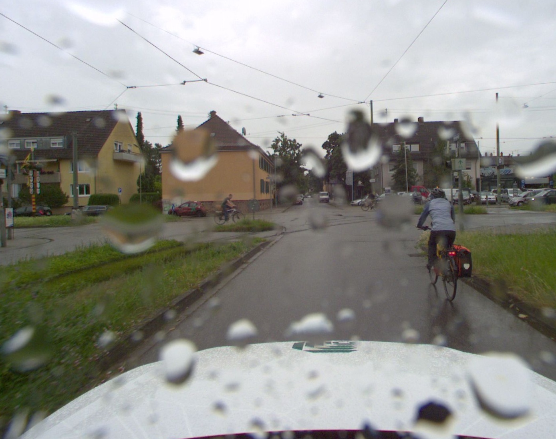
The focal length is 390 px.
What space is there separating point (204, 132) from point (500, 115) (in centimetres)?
3203

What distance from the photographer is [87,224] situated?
2954cm

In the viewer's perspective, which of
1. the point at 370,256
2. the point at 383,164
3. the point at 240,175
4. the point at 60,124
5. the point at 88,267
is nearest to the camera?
the point at 88,267

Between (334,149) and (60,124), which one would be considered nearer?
(60,124)

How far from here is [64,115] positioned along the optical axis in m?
53.0

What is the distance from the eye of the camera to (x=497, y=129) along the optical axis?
126 feet

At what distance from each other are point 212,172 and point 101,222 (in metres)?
13.5

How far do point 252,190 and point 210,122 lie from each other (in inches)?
378

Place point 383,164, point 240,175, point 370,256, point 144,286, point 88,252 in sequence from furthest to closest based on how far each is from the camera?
1. point 383,164
2. point 240,175
3. point 88,252
4. point 370,256
5. point 144,286

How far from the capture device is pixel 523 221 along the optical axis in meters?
18.8

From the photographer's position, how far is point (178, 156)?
42302 millimetres

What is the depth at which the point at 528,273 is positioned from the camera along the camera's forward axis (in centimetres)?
521

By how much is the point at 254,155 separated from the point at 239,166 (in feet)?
6.67

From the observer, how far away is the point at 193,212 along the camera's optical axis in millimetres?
37883

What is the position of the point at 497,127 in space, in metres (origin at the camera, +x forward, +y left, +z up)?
(38.42, -23.31, 9.64)

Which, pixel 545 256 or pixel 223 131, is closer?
pixel 545 256

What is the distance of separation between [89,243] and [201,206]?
26463 mm

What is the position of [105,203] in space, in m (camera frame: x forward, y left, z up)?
(43.80, 18.17, 1.78)

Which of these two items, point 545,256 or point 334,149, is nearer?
point 545,256

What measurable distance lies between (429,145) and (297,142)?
21.7 meters

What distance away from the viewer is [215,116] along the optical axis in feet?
148

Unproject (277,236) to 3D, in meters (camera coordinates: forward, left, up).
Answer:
(14.65, -0.05, -0.63)

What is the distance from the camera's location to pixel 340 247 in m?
11.5
